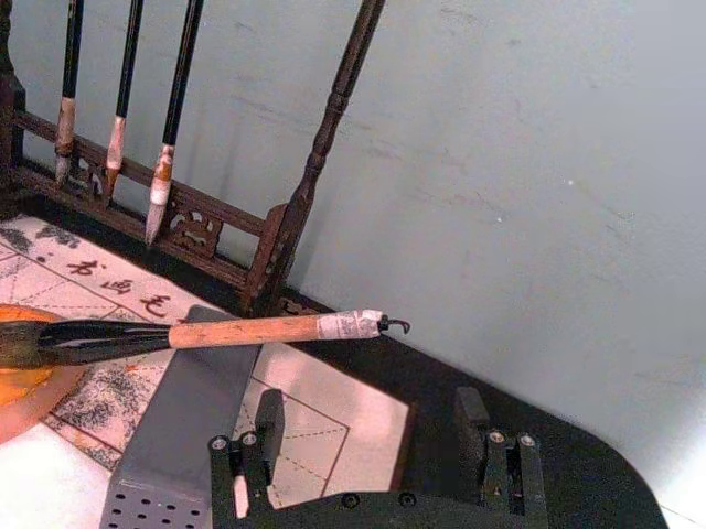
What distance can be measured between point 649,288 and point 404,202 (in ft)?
0.732

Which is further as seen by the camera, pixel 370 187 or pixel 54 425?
pixel 370 187

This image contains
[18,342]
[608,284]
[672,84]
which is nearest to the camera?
[18,342]

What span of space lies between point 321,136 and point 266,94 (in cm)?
15.2

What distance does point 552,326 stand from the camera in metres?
0.405

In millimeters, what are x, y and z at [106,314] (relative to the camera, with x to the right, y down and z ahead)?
(-186, 38, 329)

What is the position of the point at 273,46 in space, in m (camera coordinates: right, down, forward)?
(-0.069, -0.194, 0.384)

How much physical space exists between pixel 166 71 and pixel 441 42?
0.864 feet

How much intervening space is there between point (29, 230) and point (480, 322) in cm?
42.2

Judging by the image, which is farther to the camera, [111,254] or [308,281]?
[308,281]

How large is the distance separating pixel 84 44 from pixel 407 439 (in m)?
0.482

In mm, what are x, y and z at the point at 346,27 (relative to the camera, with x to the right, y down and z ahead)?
(-3, -200, 361)

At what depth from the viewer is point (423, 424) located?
352 mm

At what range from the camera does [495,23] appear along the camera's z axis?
13.07 inches

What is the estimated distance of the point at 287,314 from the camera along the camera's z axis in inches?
16.16

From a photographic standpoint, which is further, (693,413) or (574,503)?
(693,413)

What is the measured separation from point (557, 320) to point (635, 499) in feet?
0.518

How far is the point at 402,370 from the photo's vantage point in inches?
15.97

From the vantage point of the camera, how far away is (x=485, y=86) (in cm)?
34.9

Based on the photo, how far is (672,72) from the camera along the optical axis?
12.31 inches

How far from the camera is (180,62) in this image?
275 millimetres

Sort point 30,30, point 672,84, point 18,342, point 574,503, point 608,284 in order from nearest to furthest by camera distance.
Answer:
point 18,342 < point 672,84 < point 574,503 < point 608,284 < point 30,30

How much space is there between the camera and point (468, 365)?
44.2 cm
